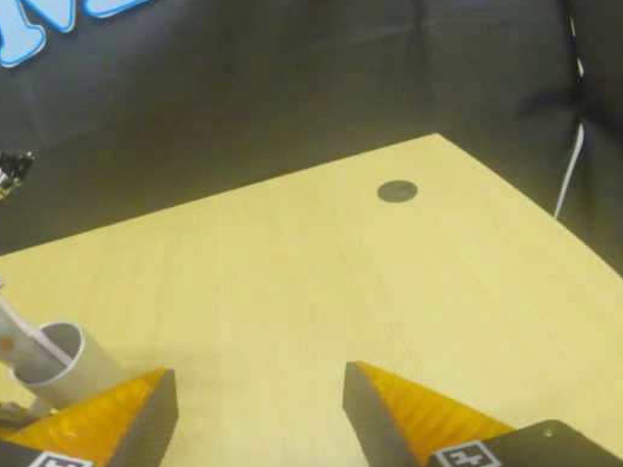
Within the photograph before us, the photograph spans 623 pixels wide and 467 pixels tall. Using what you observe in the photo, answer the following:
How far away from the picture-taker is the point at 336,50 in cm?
49.5

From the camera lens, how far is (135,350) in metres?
0.355

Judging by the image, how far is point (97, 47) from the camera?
446 millimetres

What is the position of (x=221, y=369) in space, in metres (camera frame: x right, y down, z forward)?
(-0.077, 0.140, 0.320)

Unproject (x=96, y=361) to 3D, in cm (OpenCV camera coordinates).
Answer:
(-16.2, 11.7, 25.2)

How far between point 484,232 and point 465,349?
16.5cm

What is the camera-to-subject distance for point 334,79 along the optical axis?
52.4 cm

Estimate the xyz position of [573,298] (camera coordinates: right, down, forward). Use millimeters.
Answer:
(243, 71, 290)

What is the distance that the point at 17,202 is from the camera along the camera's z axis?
23.25 inches

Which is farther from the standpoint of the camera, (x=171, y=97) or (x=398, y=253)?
(x=171, y=97)

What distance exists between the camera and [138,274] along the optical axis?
47.4 cm

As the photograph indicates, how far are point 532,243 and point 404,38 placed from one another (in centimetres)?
36.8

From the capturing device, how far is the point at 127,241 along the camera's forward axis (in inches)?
22.21

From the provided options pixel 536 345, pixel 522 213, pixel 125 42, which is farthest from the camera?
pixel 125 42

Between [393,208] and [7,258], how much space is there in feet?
2.415

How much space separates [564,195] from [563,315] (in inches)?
17.13

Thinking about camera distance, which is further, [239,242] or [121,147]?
[121,147]

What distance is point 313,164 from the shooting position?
61.3cm

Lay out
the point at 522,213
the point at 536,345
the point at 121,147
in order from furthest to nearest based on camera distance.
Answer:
the point at 121,147
the point at 522,213
the point at 536,345

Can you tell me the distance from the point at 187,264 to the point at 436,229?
1.014 ft

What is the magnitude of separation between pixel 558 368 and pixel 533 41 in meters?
0.534

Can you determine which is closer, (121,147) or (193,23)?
(193,23)

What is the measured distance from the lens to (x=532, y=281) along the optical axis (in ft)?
1.059
